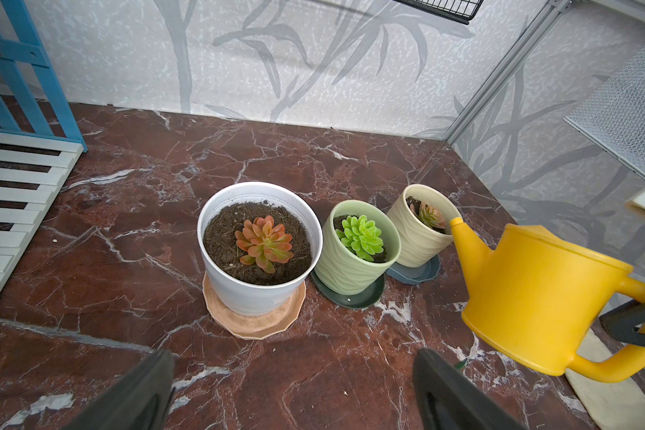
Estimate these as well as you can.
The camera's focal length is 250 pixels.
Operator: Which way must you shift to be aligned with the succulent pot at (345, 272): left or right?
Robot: right
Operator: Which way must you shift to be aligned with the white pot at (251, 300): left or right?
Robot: left
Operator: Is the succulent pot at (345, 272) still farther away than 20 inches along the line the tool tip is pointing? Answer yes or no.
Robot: no
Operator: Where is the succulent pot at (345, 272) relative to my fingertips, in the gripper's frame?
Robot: 7.2 centimeters to the right / 11.5 centimeters down / 20.0 centimeters forward
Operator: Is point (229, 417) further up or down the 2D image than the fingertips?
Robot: down
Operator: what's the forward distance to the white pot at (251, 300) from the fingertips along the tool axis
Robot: around 11.9 centimeters
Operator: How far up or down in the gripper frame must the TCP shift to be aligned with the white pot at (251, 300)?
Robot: 8.3 centimeters down
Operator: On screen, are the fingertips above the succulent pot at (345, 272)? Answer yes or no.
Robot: no
